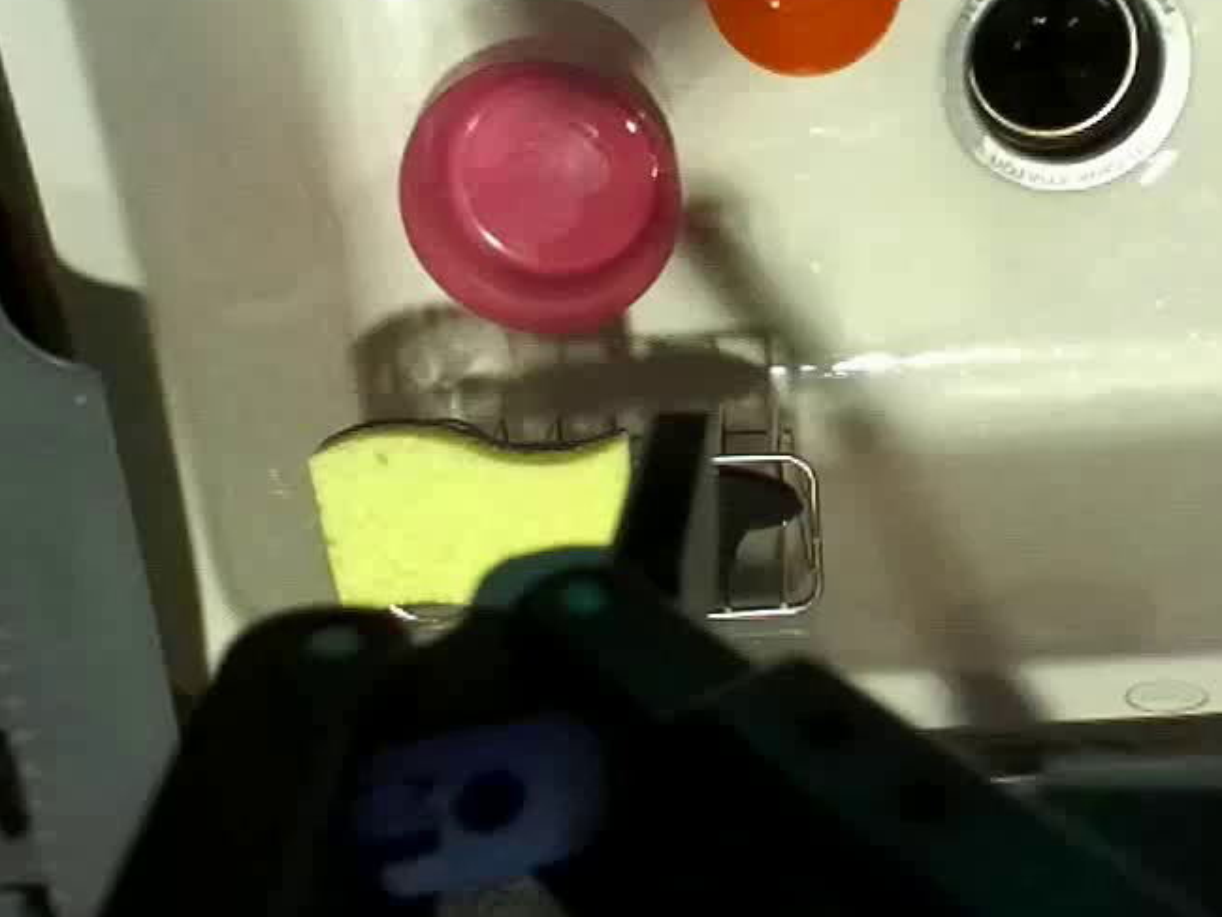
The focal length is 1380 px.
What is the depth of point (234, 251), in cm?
52.6
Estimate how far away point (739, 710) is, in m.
0.093
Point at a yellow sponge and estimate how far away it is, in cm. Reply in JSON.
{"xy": [462, 518], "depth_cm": 50.5}
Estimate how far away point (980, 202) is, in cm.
64.8
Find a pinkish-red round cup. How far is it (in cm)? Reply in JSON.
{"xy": [541, 193], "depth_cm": 63.5}
